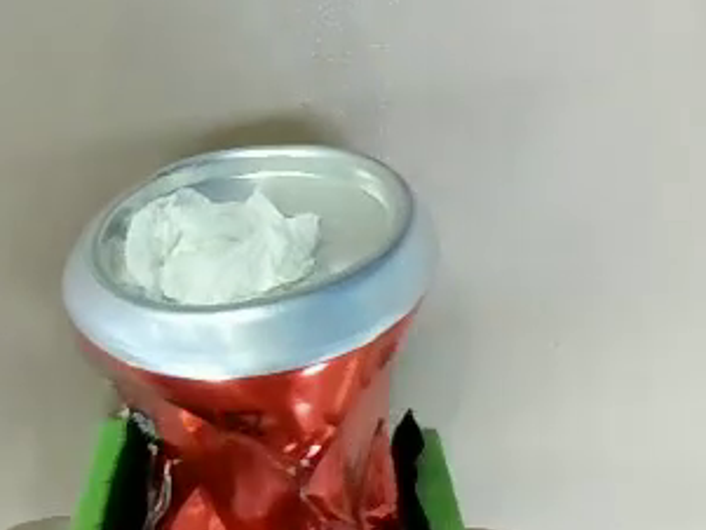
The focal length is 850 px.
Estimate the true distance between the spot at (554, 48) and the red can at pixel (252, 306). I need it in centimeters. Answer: 7.8
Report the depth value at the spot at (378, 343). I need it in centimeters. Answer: 10.3
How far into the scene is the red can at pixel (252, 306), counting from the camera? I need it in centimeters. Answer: 9.7
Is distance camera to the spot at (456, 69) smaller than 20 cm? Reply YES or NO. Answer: YES.
